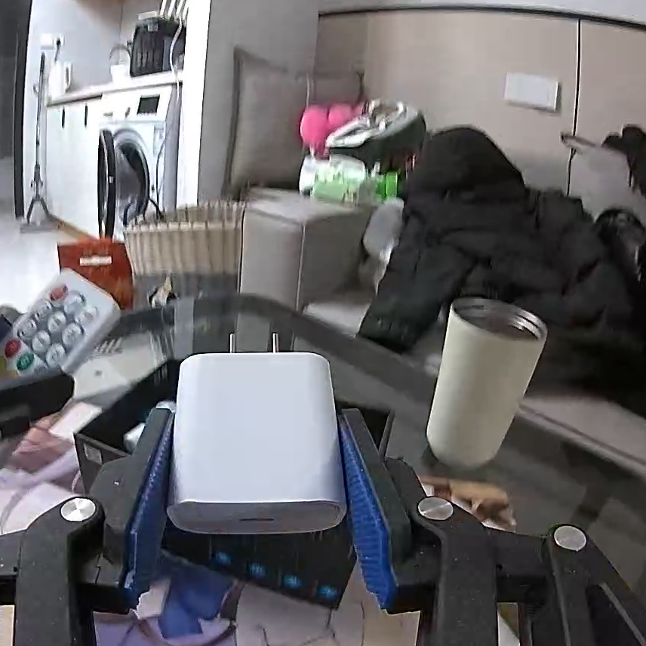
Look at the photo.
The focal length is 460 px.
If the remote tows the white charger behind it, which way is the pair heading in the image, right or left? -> left
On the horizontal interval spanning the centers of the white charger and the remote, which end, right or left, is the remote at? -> left
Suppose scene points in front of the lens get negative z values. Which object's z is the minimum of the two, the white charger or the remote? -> the remote
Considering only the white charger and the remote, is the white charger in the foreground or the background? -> the foreground
